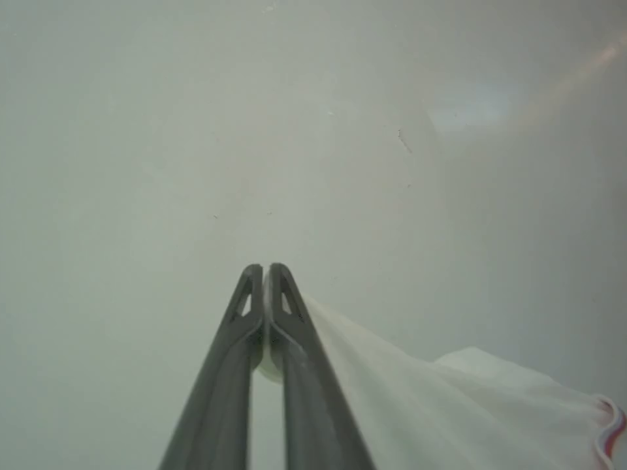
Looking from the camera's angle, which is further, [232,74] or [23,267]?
[232,74]

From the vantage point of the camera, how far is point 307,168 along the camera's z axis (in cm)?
49.4

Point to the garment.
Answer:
(447, 404)

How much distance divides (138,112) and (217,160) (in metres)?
0.12

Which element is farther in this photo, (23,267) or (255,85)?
(255,85)

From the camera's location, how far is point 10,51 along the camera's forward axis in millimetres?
341

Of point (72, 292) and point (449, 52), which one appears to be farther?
point (449, 52)

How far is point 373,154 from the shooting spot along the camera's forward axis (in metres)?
0.54

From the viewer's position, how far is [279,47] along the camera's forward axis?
1.658 ft

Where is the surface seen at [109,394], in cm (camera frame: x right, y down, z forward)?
(-24.1, 19.0, 34.2)

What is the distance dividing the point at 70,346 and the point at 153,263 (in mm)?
132

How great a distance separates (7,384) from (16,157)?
259 millimetres

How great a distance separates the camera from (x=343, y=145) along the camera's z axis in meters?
0.52

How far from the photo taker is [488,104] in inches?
23.53

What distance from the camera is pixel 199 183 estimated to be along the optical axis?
42.2cm

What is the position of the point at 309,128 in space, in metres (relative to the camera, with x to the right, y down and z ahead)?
(-0.007, -0.163, 0.505)

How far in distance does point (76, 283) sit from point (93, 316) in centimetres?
4.4

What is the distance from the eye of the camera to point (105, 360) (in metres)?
0.34
